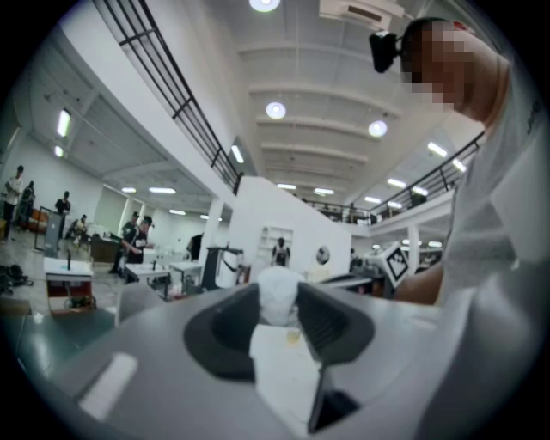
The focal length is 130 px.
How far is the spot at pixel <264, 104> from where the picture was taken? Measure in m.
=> 3.96 m
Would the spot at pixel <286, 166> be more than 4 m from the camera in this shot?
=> yes
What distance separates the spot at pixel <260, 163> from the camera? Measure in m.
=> 6.45 m
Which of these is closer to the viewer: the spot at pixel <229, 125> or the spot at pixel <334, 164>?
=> the spot at pixel <229, 125>
